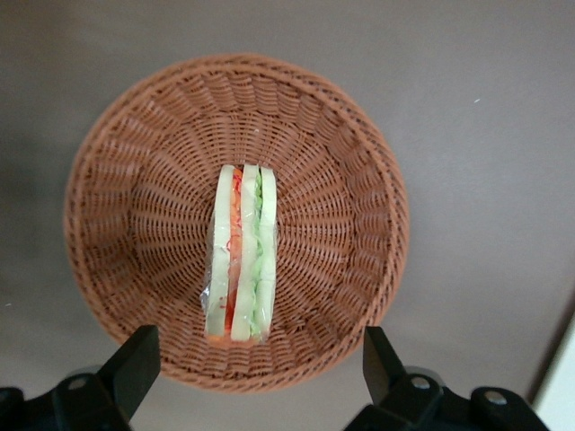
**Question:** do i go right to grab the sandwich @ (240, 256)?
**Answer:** no

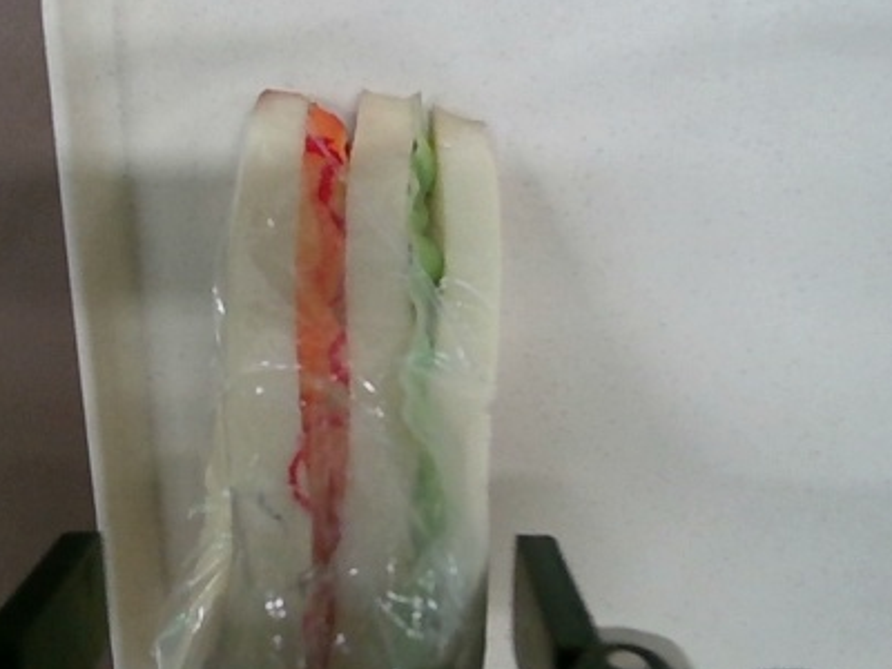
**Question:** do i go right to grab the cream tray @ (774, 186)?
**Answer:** yes

